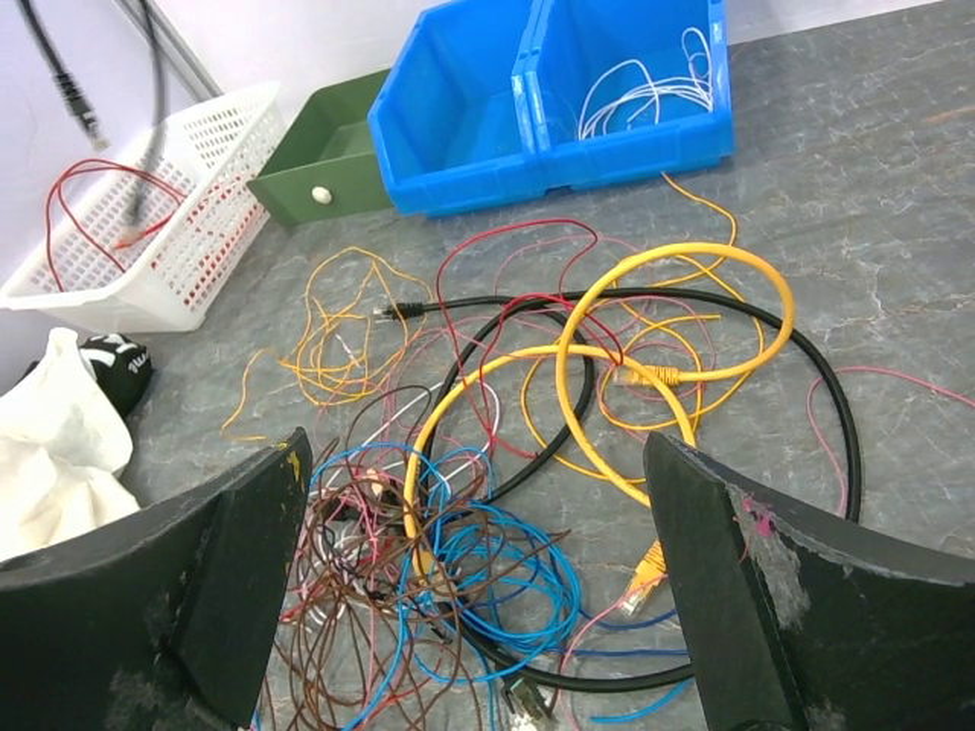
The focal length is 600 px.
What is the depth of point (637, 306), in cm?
43.6
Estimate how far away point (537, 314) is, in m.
0.470
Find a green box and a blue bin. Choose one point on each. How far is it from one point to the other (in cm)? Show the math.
Green box: pixel (323, 163), depth ≈ 61.5 cm
Blue bin: pixel (584, 37), depth ≈ 61.4 cm
Offset in the image plane ≈ 30.1 cm
Depth offset = 61.5 - 61.4 = 0.1 cm
Straight-line distance = √(offset in the image plane² + depth offset²) = √(30.1² + 0.1²) = 30.1 cm
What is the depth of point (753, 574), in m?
0.091
